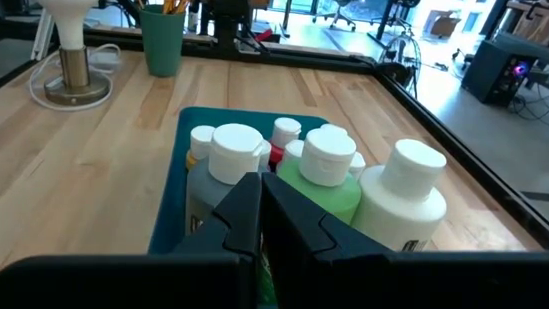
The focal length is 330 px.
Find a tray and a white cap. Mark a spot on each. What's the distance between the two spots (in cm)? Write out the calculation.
Tray: pixel (194, 116), depth ≈ 40.1 cm
White cap: pixel (236, 139), depth ≈ 16.8 cm
Offset across the image ≈ 5.7 cm
Depth offset = 40.1 - 16.8 = 23.3 cm
Straight-line distance = sqrt(offset across the image^2 + depth offset^2) = sqrt(5.7^2 + 23.3^2) = 24.0 cm
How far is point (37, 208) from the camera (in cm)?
32.2
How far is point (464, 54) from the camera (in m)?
3.996
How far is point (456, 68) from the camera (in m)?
3.830
